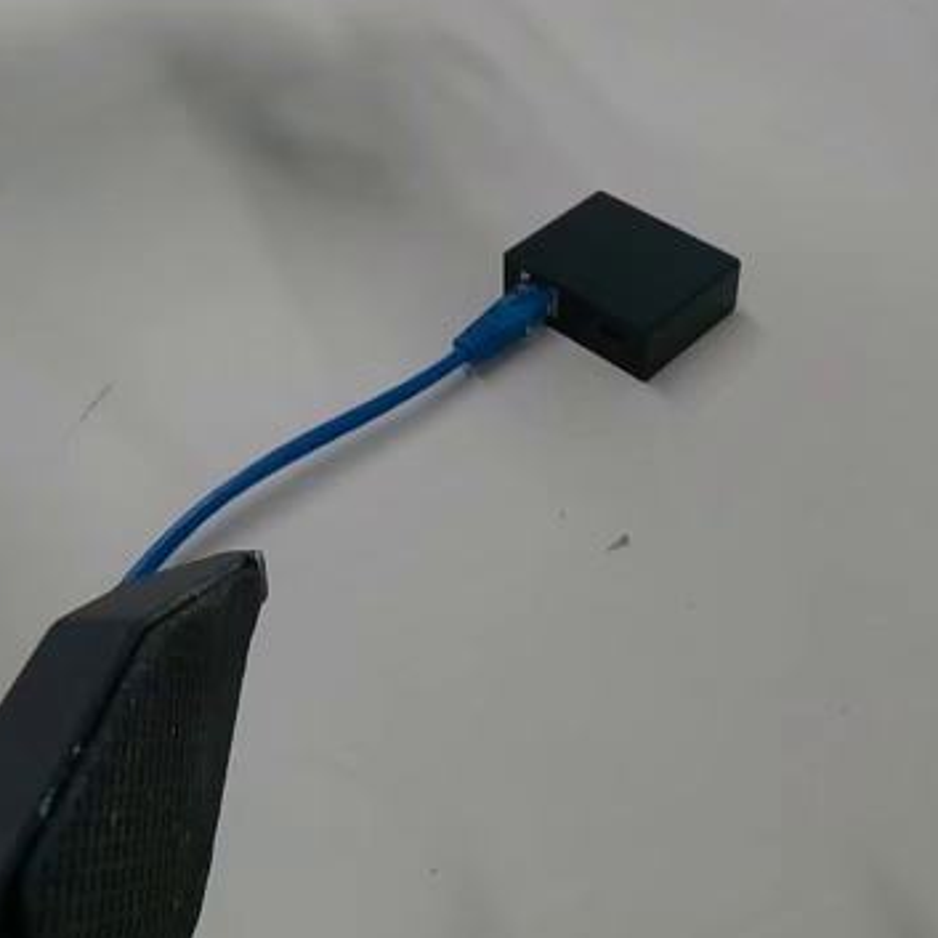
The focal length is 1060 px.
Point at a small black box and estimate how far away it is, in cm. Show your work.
Pixel: (641, 288)
Edges: (531, 239), (709, 328)
Span in pixels = √((709 - 531)² + (328 - 239)²) = 199 px
Actual span ≈ 5.8 cm
Distance from the camera = focal length × actual span / span in pixels = 1060 × 5.8 / 199 = 30.9 cm
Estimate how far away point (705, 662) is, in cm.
23.9
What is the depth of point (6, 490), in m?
0.276
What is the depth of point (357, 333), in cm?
31.2
